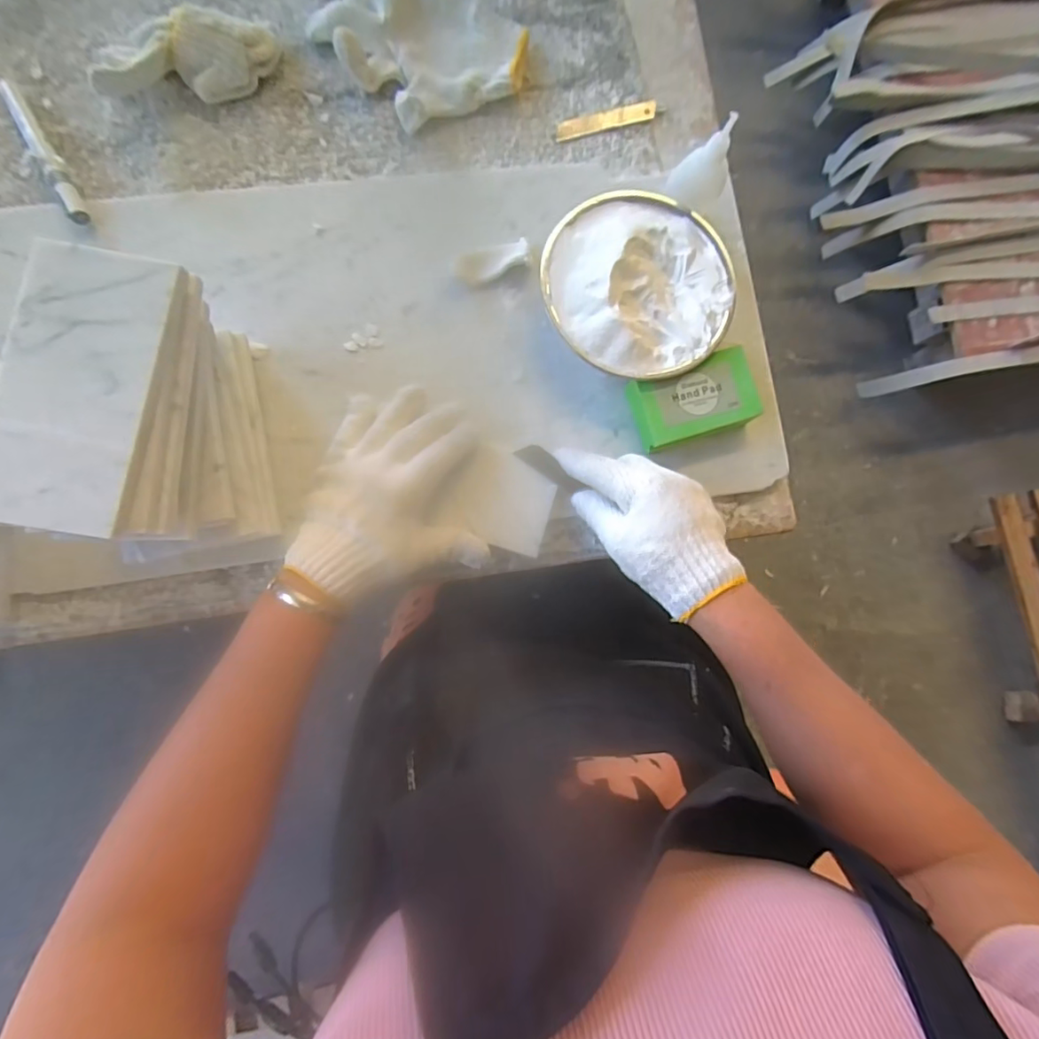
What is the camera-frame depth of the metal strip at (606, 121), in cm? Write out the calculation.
Edges: (556, 132), (656, 108)
True size parallel to the image plane ≈ 9.1 cm
Size in pixels = √((656 − 556)² + (132 − 108)²) = 103 px
Focal length ≈ 530 px
Depth = focal length × true size ÷ size in pixels = 530 × 9.1 ÷ 103 = 46.8 cm
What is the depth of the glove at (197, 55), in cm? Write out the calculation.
Edges: (100, 51), (276, 68)
True size parallel to the image plane ≈ 14.1 cm
Size in pixels = √((276 − 100)² + (68 − 51)²) = 177 px
Depth = focal length × true size ÷ size in pixels = 530 × 14.1 ÷ 177 = 42.2 cm
